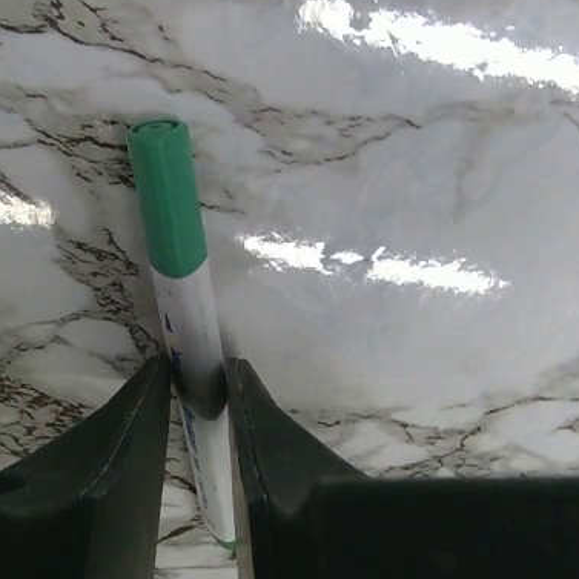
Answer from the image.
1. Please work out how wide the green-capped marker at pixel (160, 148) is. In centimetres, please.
approximately 1.2 centimetres
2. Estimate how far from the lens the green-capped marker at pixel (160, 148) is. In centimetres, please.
approximately 11.3 centimetres
